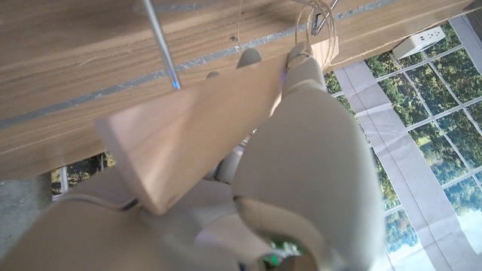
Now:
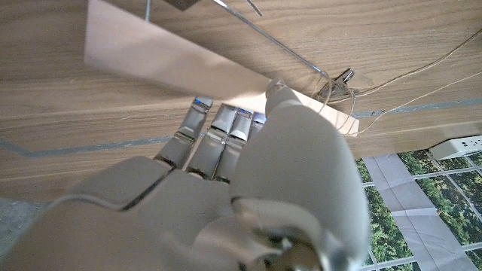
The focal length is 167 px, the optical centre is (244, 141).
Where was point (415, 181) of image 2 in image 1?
[377, 83]
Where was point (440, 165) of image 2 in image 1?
[399, 64]
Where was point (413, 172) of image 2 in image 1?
[376, 75]
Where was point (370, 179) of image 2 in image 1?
[339, 89]
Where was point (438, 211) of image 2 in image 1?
[393, 104]
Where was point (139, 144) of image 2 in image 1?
[110, 92]
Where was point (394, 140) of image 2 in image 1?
[361, 45]
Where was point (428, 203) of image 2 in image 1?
[385, 100]
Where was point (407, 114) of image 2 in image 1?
[373, 12]
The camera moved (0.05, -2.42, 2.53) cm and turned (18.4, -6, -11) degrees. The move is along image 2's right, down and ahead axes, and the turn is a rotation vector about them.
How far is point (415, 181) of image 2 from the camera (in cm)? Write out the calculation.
Same point in image 1: (377, 83)
Lens distortion: small, but non-square pixels can throw off triangulation
Depth: about 57.8 cm
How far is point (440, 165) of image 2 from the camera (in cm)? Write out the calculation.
Same point in image 1: (399, 64)
Lens distortion: small, but non-square pixels can throw off triangulation
Depth: about 61.6 cm
